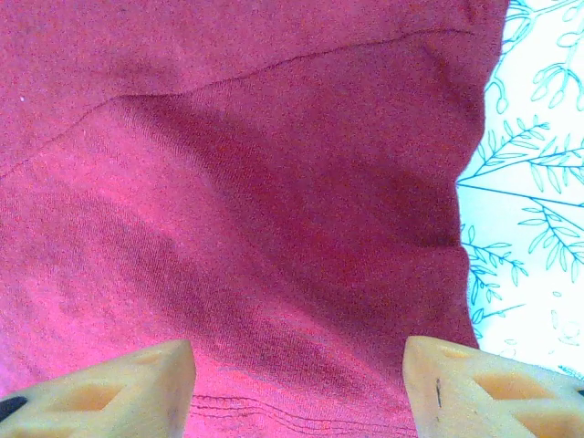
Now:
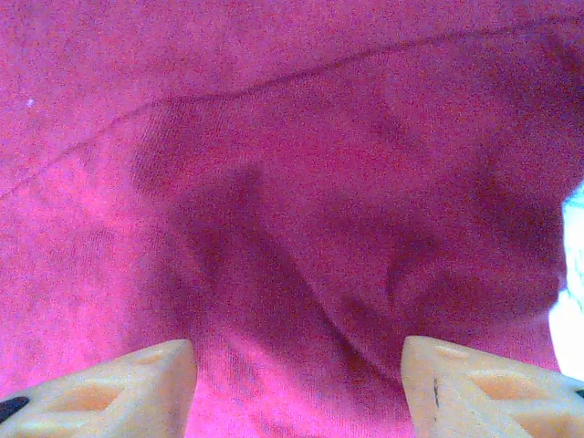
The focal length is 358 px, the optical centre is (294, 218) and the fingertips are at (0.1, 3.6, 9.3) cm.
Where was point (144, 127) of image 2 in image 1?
[110, 119]
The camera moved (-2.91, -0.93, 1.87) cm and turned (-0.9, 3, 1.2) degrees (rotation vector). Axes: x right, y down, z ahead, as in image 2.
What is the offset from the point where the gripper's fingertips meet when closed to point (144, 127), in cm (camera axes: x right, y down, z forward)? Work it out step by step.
In image 1: (110, 119)
Lens distortion: small
Without the rotation = (110, 119) rotated by (0.9, -3, -1.2) degrees = (83, 114)
Disparity in x = 83 - 144 = -61 px
Pixels from centre = 83 - 294 = -211 px
Depth = (focal length × move right - pixels from centre × move ahead) / disparity = (358 × (-2.91) - (-211) × 1.87) / (-61) = (-1041.78 - (-394.57)) / (-61) = -647.21 / (-61) = 10.6 cm
Right of the camera = (x - centre x) × depth / focal length = (144 - 294) × 10.6 / 358 = -4.4 cm
Down from the camera = (y - centre y) × depth / focal length = (127 - 218) × 10.6 / 358 = -2.7 cm
Offset = (right, down, depth) - fingertips = (-4.4, -2.7, 10.6) - (0.1, 3.6, 9.3) = (-4.5, -6.3, 1.3) cm
If I closed now, would that point be between the fingertips? no
